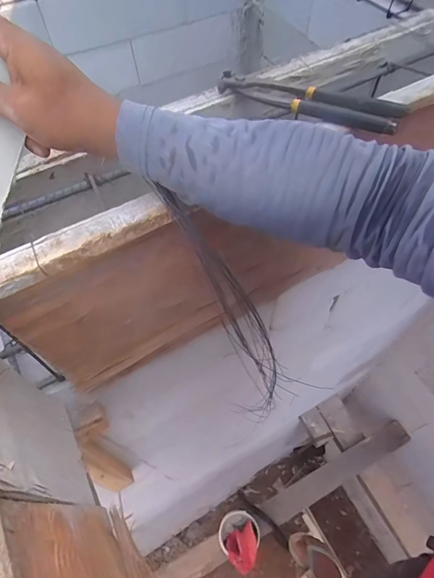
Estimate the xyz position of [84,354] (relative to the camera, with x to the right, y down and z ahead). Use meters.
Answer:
(-0.171, 0.084, 0.471)

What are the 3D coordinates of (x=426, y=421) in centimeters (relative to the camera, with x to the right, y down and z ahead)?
(111.8, 70.9, 194.5)

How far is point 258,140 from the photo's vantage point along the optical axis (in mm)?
298

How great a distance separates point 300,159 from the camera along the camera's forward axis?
0.295 meters

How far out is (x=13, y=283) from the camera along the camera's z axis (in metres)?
0.311

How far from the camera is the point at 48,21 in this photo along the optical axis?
5.087ft

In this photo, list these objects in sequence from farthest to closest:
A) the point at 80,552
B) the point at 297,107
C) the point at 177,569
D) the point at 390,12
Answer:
the point at 177,569 → the point at 390,12 → the point at 297,107 → the point at 80,552

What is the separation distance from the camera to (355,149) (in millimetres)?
288

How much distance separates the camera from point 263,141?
0.297m

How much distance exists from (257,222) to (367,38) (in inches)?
14.25

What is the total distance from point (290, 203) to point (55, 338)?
305mm

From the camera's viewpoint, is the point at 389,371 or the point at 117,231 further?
the point at 389,371

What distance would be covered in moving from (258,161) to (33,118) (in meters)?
0.177

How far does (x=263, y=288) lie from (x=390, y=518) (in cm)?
196.6

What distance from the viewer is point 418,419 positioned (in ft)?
6.475

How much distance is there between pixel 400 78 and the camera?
52.7 cm

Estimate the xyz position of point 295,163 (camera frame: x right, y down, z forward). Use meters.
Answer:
(0.064, -0.102, 0.295)

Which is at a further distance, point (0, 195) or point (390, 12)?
point (390, 12)

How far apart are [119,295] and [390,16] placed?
3.837 ft

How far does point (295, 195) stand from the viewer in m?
0.300

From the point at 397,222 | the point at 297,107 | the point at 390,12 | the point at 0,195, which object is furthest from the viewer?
the point at 390,12

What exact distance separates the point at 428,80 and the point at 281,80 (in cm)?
17.1

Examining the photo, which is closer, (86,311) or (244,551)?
(86,311)
